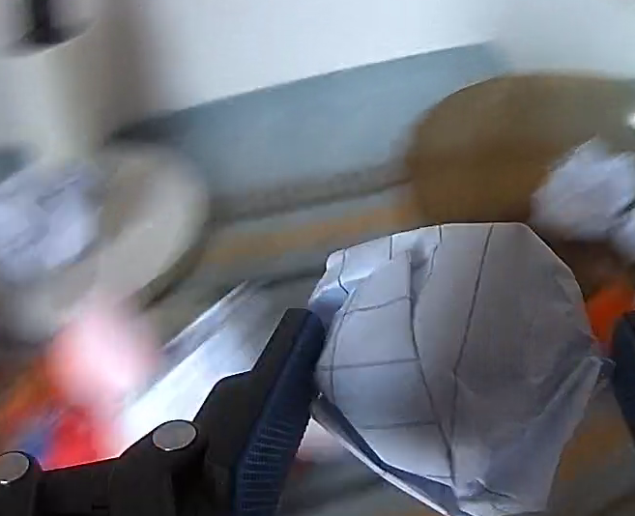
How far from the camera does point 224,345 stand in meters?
0.176

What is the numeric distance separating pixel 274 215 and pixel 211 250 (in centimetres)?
4.8

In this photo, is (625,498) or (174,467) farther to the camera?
(625,498)

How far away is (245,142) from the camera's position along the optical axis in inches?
16.44

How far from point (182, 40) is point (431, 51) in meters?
0.198

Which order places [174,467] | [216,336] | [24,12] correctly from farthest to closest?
[24,12]
[216,336]
[174,467]

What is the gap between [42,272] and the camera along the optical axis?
294mm

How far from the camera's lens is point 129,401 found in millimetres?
199

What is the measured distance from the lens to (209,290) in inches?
12.48

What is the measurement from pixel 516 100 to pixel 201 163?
21.6cm

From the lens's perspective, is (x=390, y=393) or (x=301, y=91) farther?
(x=301, y=91)

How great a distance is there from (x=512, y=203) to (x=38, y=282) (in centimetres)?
28.8

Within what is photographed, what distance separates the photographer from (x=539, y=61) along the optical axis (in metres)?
0.483

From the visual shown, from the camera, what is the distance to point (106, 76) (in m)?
0.384

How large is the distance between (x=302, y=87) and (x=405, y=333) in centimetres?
35.9

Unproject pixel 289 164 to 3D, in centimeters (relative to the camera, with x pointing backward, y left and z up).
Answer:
(-40.1, 2.0, 6.2)

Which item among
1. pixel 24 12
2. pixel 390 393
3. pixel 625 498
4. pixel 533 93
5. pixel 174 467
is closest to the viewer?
pixel 174 467

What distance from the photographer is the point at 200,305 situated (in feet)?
1.014

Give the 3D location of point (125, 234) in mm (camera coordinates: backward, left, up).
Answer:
(-325, 110, 10)

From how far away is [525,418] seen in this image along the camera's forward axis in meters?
0.096

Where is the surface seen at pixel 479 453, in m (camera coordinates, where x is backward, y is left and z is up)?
(-0.094, -0.026, -0.034)

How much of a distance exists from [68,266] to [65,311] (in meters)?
0.031

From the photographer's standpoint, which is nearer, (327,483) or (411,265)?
(411,265)
